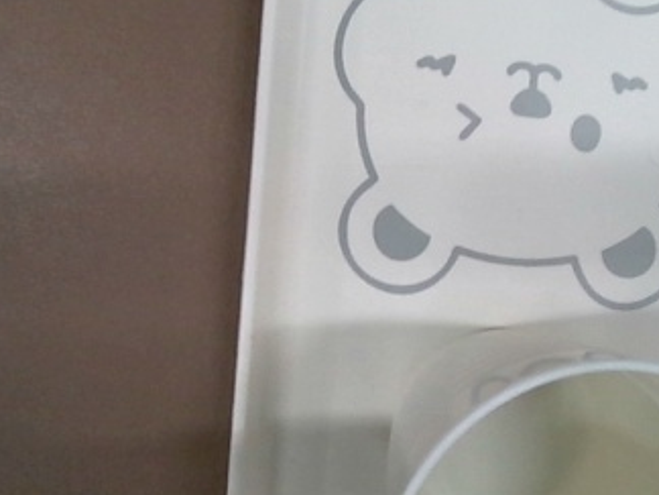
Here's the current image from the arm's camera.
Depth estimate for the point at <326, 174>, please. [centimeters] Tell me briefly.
The distance from the camera to the point at <326, 174> is 20.4 centimeters.

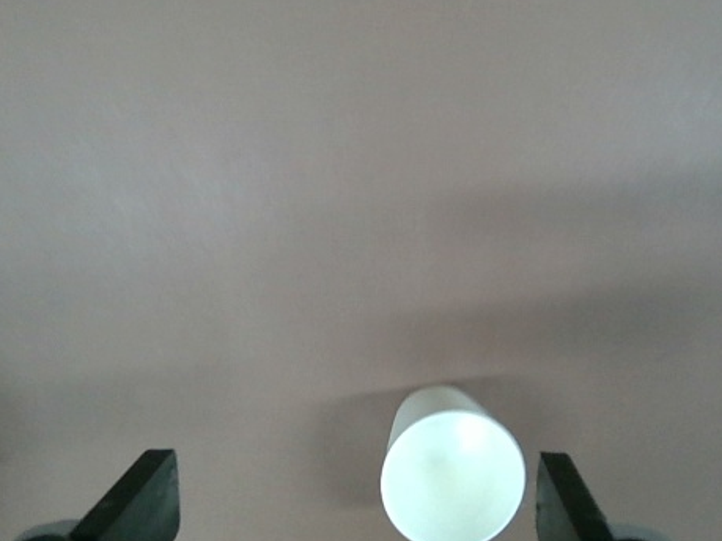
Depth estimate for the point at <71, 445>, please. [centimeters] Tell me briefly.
The distance from the camera to the point at <71, 445> is 41.2 centimeters.

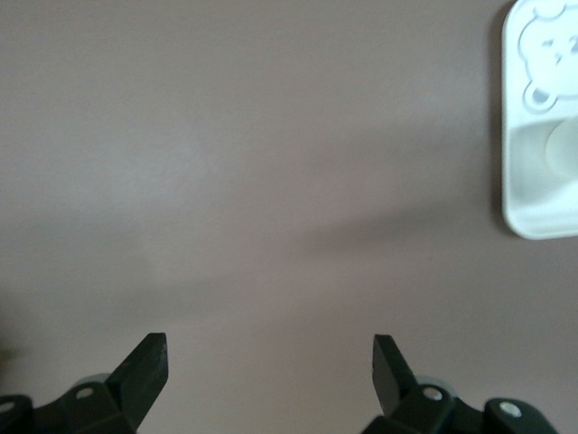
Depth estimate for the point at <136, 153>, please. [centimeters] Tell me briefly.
The distance from the camera to the point at <136, 153> is 33.7 centimeters.

